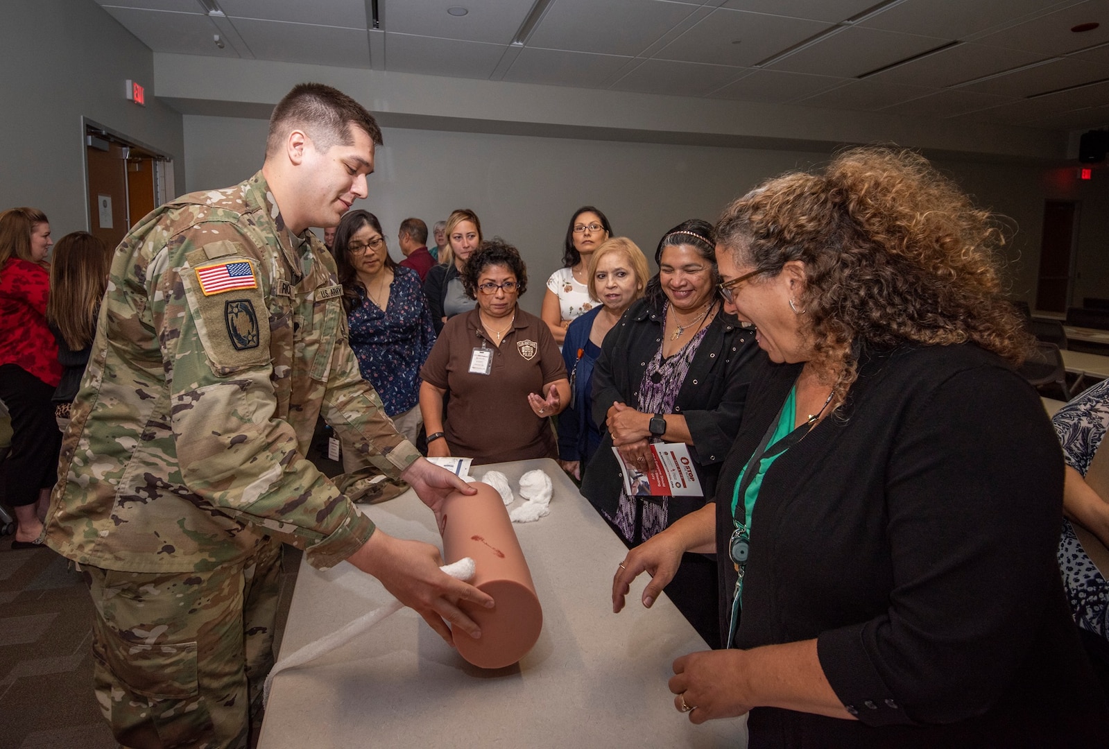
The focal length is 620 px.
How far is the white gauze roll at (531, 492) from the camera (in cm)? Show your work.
Edge pixels: (540, 469), (526, 522)
Physical size ~ 14.7 cm
Size in the image = sqrt((540 - 526)**2 + (522 - 469)**2) = 55 px
Distance = focal length * physical size / size in the image = 620 * 14.7 / 55 = 165.7 cm
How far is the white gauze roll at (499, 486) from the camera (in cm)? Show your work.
Edge pixels: (485, 473), (513, 501)
Physical size ~ 10.9 cm
Size in the image = sqrt((513 - 485)**2 + (501 - 473)**2) = 40 px
Distance = focal length * physical size / size in the image = 620 * 10.9 / 40 = 168.9 cm
